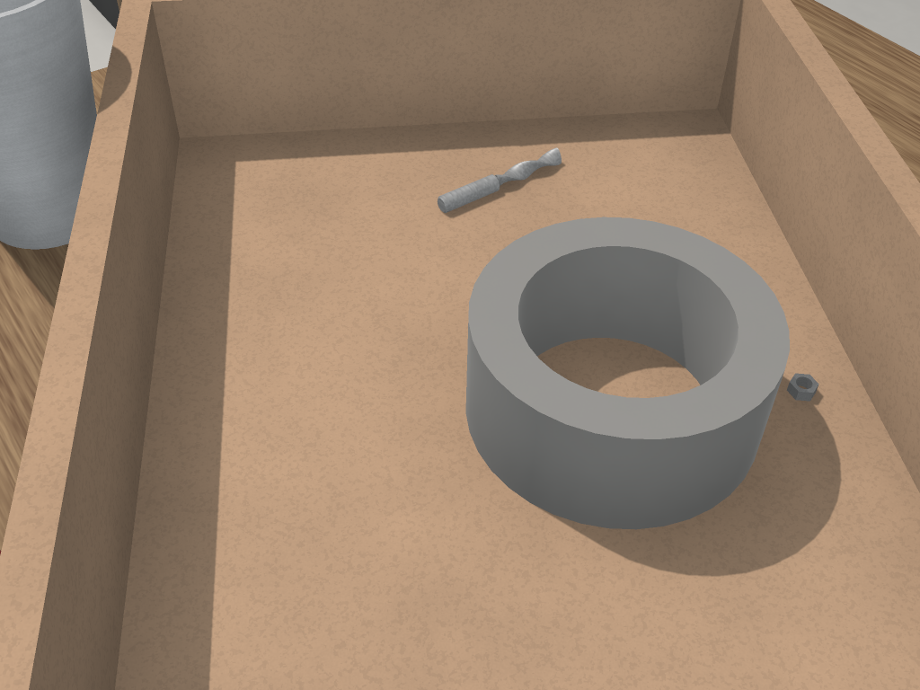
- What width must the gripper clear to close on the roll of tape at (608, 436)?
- Something like 4.1 in.
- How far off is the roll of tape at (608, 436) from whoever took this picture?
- Its depth is about 12.9 in.
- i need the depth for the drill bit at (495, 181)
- Estimated at 19.2 in.
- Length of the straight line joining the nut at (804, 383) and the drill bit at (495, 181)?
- ~6.6 in
